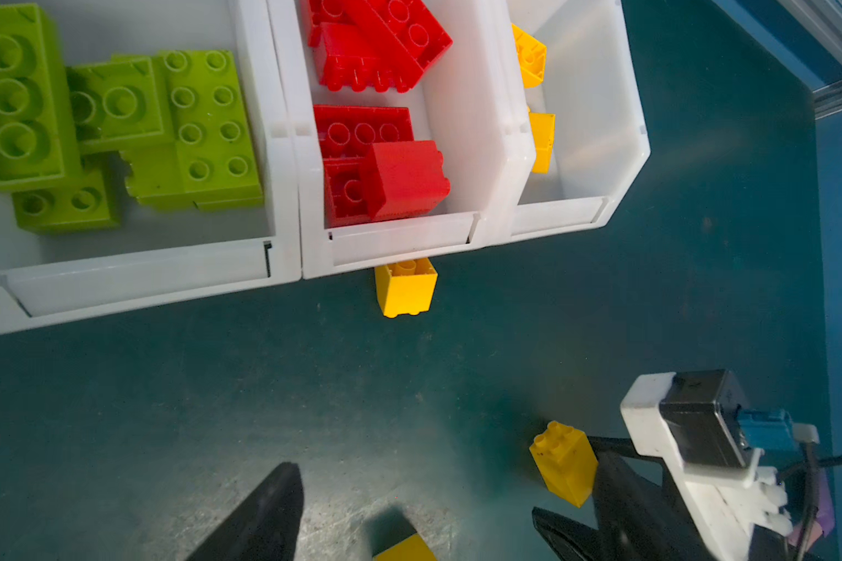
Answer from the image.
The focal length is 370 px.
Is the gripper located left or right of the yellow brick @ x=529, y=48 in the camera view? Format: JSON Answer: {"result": "left"}
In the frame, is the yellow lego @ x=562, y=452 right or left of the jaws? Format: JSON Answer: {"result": "right"}
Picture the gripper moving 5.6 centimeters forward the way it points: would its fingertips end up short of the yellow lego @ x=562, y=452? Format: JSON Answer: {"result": true}
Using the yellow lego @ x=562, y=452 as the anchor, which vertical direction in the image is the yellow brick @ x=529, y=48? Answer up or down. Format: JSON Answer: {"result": "up"}
